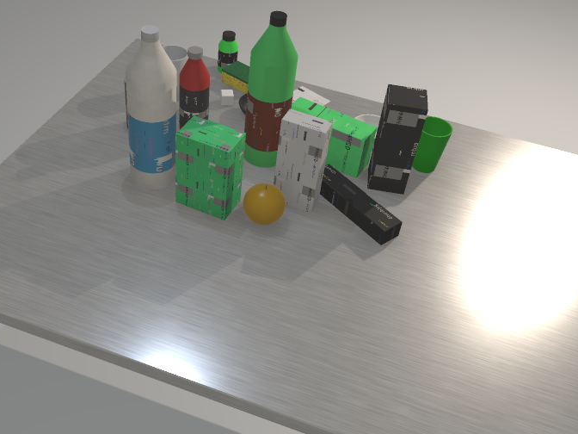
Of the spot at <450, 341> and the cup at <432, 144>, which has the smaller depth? The spot at <450, 341>.
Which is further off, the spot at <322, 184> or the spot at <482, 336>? The spot at <322, 184>.
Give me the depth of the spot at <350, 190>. 1.34 m.
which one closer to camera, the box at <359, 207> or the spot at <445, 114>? The box at <359, 207>.
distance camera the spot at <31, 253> 1.17 m.
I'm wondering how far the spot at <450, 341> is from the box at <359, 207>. 0.30 m.
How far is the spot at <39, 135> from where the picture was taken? 1.41 m.
